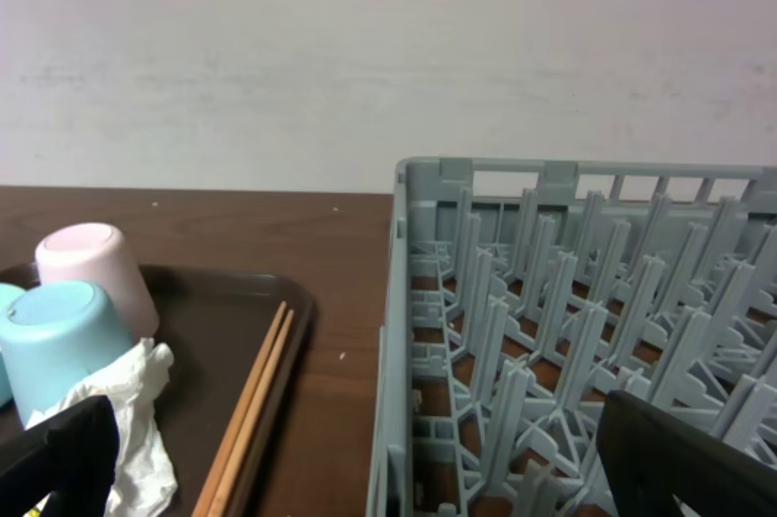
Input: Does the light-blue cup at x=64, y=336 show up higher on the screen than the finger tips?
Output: yes
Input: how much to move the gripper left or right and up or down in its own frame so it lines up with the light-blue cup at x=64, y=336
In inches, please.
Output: left 6.0in, then down 2.6in
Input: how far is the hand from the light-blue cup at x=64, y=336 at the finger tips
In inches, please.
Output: about 8.4in
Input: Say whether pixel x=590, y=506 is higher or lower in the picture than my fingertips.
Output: lower
